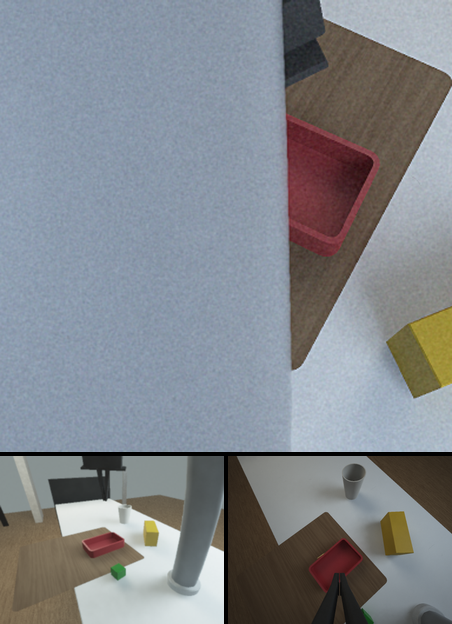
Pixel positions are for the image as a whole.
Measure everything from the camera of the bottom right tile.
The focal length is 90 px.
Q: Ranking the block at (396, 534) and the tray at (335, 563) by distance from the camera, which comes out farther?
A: tray
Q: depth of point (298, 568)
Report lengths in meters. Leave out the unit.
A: 0.333
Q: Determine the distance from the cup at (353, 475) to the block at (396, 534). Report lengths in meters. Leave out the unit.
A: 0.282
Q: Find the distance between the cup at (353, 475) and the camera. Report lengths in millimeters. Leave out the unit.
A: 357
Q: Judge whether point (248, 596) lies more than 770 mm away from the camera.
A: no
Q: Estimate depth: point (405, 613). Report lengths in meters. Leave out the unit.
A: 0.283
